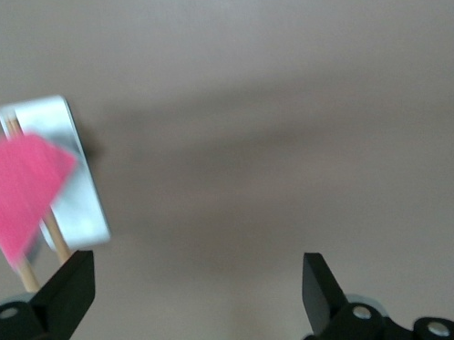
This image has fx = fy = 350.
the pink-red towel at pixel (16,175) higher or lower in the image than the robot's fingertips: higher
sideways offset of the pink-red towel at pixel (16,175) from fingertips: 9.5 inches left
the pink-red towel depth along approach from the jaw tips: 10.3 inches
